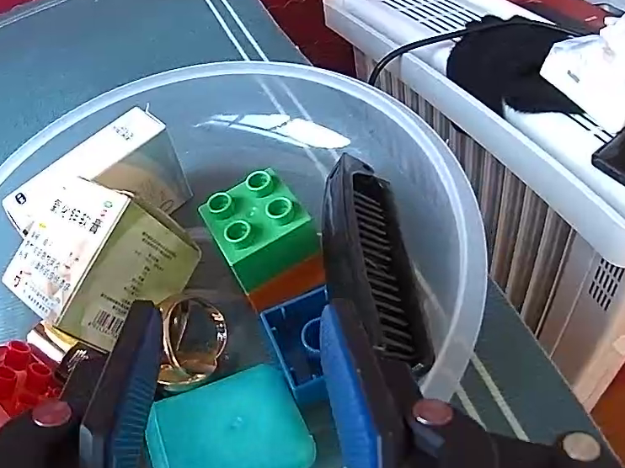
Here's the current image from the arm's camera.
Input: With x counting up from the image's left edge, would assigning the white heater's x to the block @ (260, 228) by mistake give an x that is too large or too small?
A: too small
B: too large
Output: B
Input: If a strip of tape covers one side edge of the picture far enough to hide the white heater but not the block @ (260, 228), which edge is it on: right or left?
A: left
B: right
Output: B
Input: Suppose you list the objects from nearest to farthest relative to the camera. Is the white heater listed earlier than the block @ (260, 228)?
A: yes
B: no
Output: B
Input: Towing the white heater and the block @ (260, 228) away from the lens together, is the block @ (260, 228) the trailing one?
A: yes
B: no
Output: A
